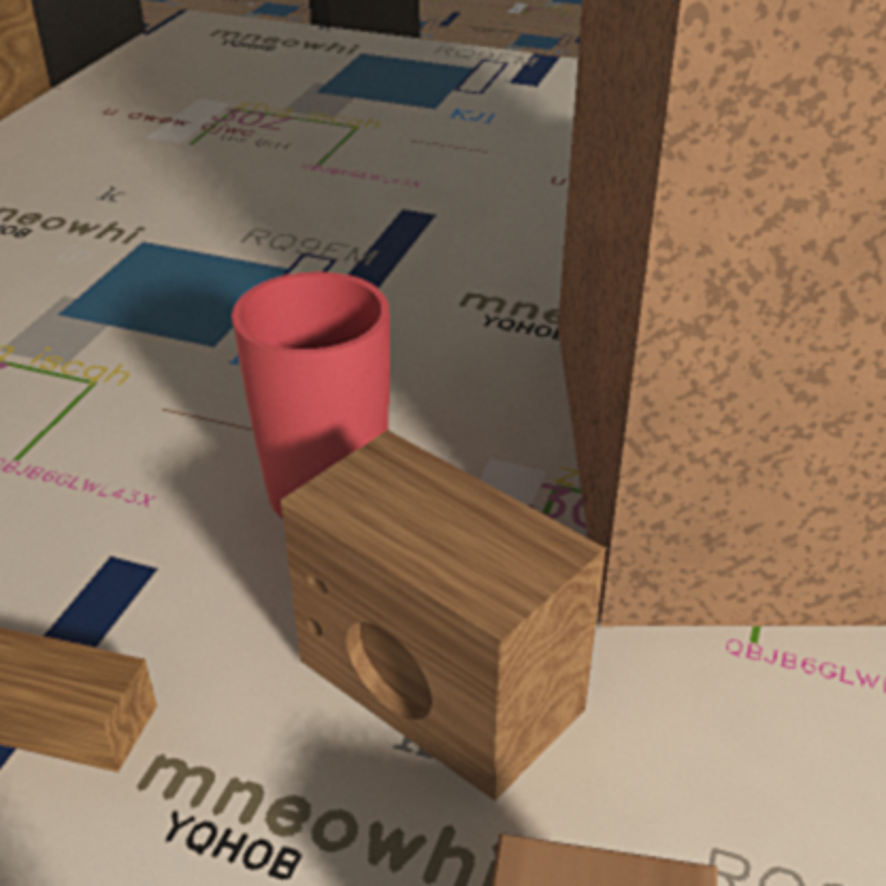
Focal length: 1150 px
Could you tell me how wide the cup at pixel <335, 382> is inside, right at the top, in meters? 0.04
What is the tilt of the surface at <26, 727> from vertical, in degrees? 0
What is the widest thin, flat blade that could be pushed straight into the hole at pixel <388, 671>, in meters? 0.03
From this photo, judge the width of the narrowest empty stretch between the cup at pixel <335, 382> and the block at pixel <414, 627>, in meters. 0.03
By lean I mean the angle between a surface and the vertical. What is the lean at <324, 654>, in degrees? 0
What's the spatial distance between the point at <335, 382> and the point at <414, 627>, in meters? 0.09
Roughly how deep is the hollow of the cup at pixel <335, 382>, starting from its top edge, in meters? 0.07
